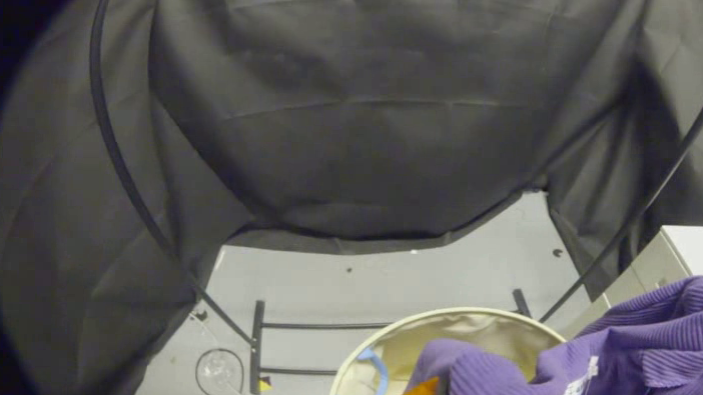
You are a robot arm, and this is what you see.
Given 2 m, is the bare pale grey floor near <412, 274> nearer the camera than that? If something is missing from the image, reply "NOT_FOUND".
yes
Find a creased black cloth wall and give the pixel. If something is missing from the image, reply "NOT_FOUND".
<372, 104>
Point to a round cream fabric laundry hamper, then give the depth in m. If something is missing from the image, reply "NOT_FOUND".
<452, 319>, 0.38 m
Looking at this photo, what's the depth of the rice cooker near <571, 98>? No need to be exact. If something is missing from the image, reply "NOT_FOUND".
NOT_FOUND
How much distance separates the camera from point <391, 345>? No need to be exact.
0.38 m
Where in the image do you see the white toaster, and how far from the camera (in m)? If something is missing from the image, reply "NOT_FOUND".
NOT_FOUND
